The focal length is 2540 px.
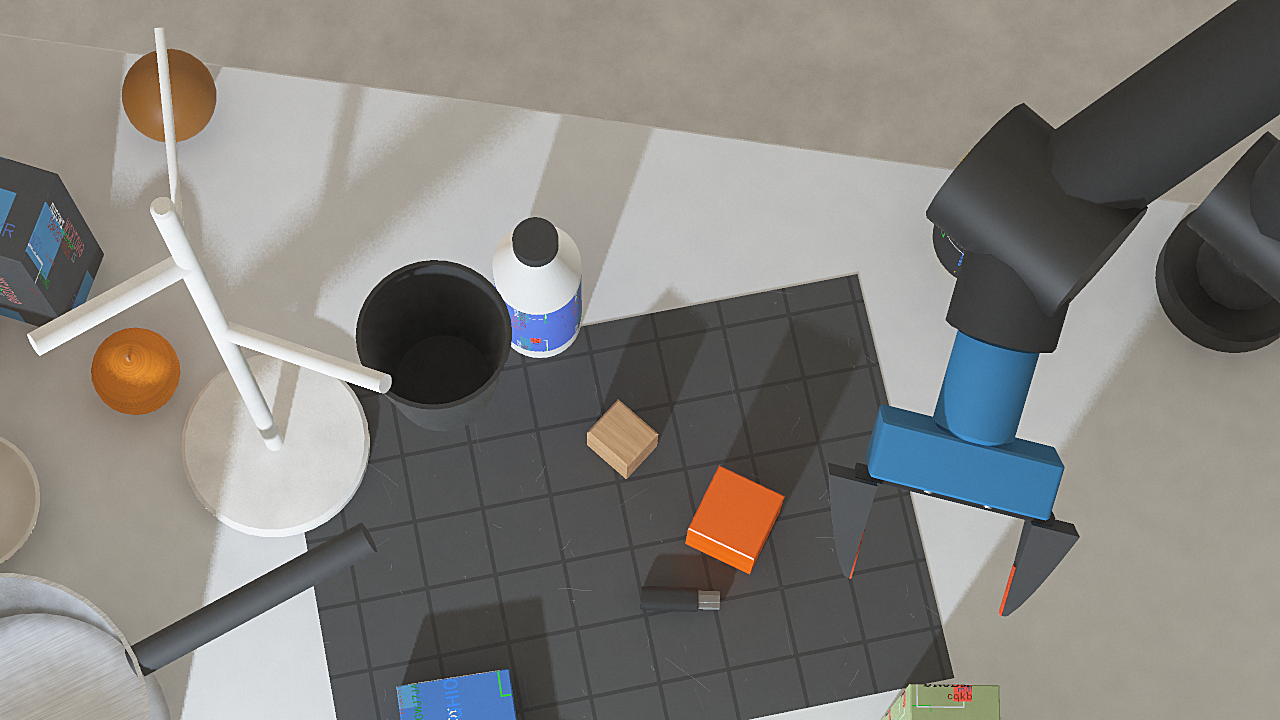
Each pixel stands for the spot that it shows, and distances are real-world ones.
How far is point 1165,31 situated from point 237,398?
1.250m

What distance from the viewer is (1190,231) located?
1.796m

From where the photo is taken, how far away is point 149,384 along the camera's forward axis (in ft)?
5.692

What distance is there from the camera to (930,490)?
139.2cm

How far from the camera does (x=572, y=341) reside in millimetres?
1796

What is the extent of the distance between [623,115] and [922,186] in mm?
797

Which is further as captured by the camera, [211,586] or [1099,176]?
[211,586]

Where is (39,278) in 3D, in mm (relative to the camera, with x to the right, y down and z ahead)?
(-398, -54, 1681)

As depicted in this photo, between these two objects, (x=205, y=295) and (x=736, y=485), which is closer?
(x=205, y=295)

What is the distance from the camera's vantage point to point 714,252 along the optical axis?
1.821 metres

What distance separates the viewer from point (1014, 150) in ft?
4.408

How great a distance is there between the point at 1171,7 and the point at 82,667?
4.683 feet

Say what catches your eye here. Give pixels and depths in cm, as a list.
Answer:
- ball (185, 94): 178.2 cm
- block (622, 439): 174.2 cm

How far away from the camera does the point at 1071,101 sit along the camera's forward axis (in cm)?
260.8

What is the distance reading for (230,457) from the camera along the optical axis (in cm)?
175.7

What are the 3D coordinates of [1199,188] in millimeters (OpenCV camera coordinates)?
(570, -175, 2585)

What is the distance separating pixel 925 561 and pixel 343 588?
40.3 centimetres

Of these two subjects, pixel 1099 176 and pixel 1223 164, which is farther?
pixel 1223 164
